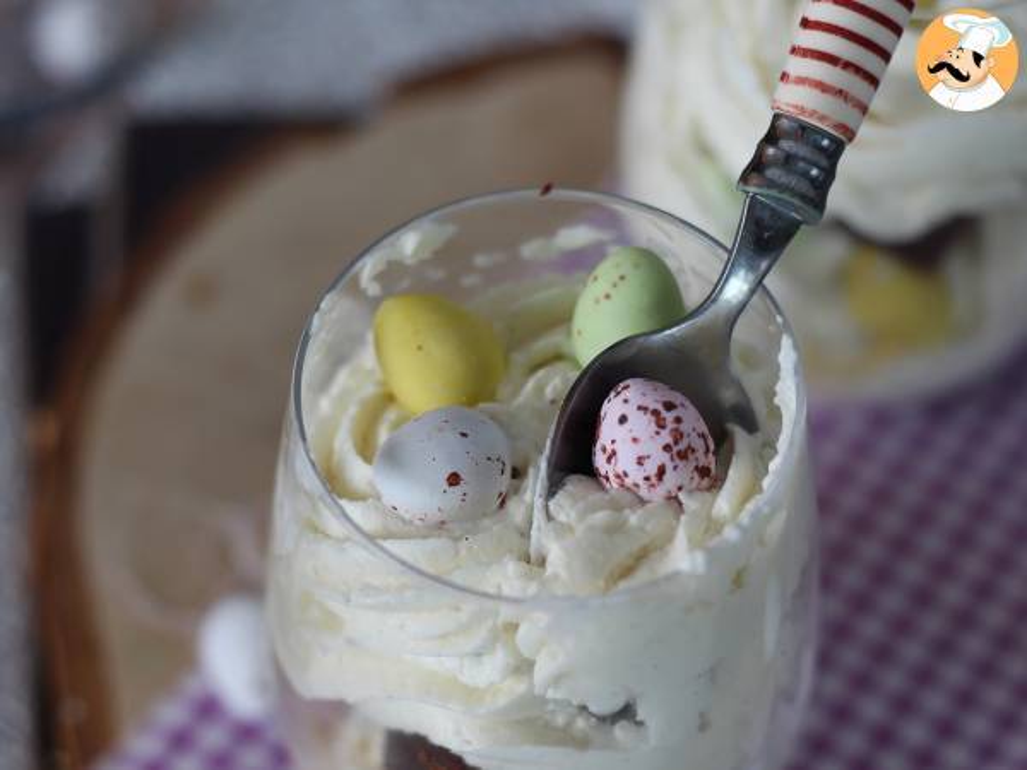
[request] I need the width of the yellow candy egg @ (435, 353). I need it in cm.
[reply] 1.8 centimetres.
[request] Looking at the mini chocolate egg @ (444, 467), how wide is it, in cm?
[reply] 1.7 centimetres.
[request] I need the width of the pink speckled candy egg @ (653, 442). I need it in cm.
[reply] 1.7 centimetres.
